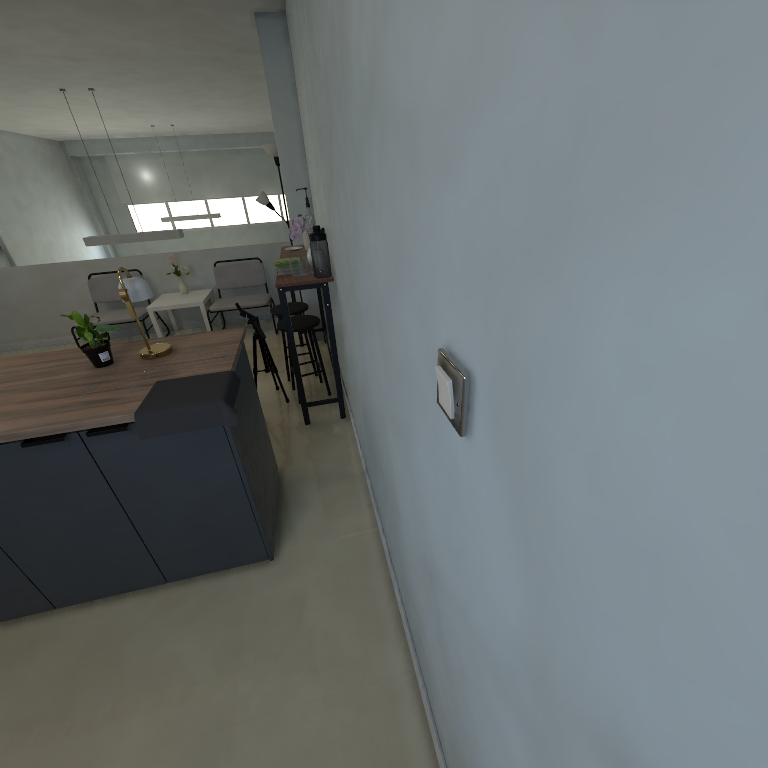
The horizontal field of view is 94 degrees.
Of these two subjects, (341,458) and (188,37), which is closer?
(341,458)

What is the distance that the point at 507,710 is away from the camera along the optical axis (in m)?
0.460

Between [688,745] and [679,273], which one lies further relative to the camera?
[688,745]

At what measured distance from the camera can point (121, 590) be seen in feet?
4.997

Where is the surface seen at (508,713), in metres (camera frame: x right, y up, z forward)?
(0.159, -0.421, 0.459)

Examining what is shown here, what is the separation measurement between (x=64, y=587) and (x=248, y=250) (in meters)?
3.705

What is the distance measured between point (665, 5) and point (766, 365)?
15.4 centimetres

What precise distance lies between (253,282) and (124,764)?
13.205ft

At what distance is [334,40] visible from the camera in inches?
35.60

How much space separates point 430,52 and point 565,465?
43.0 cm

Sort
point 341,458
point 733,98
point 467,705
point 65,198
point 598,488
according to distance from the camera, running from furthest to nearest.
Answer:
point 65,198, point 341,458, point 467,705, point 598,488, point 733,98

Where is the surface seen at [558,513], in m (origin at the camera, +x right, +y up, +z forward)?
(0.137, -0.102, 0.282)

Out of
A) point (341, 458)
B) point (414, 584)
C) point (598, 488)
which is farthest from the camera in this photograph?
point (341, 458)

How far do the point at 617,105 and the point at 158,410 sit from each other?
126.3cm

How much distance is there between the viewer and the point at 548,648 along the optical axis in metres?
0.331

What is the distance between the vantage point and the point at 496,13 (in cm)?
25.9

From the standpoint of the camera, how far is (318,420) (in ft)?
8.519

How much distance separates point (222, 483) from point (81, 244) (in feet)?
30.991

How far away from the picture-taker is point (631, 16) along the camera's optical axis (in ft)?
0.539

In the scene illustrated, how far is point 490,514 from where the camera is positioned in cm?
41.4

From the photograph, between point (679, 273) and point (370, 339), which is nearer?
point (679, 273)

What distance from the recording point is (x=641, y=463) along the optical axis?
0.649 ft

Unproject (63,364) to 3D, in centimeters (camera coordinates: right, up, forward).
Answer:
(-131.8, 8.0, 147.6)
